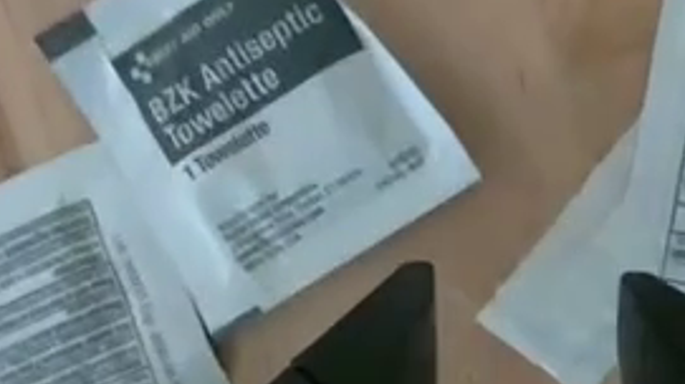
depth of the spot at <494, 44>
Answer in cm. 12.4 centimeters
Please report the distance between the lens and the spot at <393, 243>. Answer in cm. 13.0 centimeters
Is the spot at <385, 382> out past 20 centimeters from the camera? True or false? false
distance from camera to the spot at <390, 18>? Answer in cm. 12.7 centimeters
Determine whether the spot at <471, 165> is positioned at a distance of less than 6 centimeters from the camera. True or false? false
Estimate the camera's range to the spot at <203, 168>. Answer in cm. 13.3 centimeters
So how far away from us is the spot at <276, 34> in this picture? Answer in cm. 12.9 centimeters
